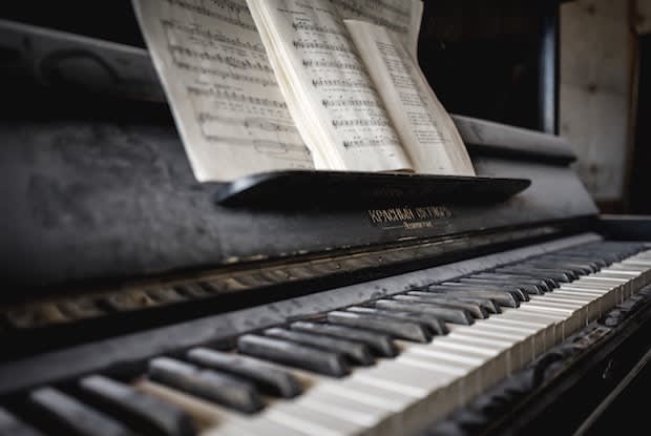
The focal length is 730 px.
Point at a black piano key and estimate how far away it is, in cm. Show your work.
Position in the image: (248, 370)
Edge pixels: (188, 351), (301, 389)
Size in pixels = √((301 − 188)² + (389 − 351)²) = 119 px
Actual size ≈ 7.2 cm
Depth = focal length × actual size ÷ size in pixels = 730 × 7.2 ÷ 119 = 44.2 cm
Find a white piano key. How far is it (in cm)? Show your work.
Position in the image: (448, 368)
Edge pixels: (405, 350), (480, 387)
Size in pixels = √((480 − 405)² + (387 − 350)²) = 84 px
Actual size ≈ 5.1 cm
Depth = focal length × actual size ÷ size in pixels = 730 × 5.1 ÷ 84 = 44.3 cm
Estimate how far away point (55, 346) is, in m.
0.453
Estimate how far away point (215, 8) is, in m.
0.641
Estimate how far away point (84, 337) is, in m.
0.464
